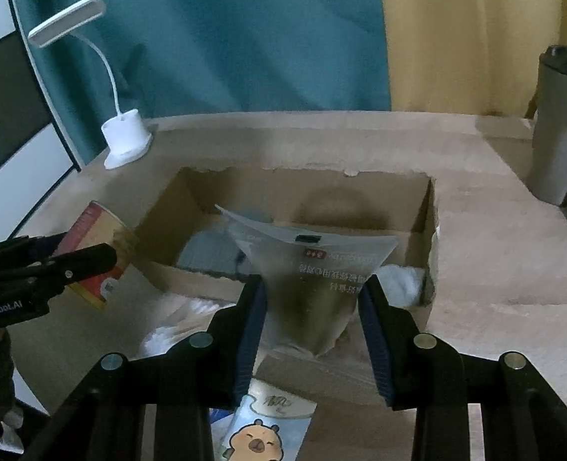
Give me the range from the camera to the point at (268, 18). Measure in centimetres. around 40.1 centimetres
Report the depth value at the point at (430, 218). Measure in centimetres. around 21.7 centimetres
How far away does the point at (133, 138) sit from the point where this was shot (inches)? around 21.3 inches
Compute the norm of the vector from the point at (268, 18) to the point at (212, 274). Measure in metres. around 0.401 metres
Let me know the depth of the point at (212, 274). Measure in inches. around 9.4 inches
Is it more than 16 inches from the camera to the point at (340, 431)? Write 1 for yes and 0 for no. 0
